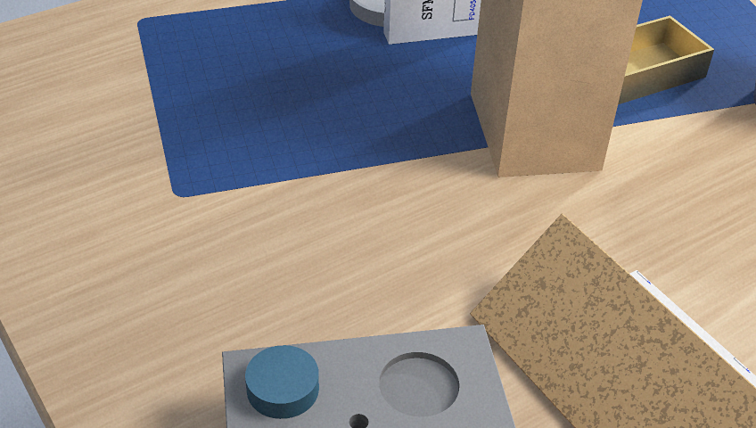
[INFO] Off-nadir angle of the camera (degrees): 47 degrees
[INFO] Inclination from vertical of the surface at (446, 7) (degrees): 0 degrees
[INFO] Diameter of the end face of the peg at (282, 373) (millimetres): 34 mm
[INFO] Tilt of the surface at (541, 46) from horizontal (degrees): 90 degrees
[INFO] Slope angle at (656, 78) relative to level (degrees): 90 degrees
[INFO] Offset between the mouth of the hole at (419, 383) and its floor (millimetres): 5 mm
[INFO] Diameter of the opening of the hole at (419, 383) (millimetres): 38 mm
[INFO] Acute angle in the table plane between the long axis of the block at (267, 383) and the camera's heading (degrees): 79 degrees
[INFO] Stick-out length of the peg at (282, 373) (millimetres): 12 mm
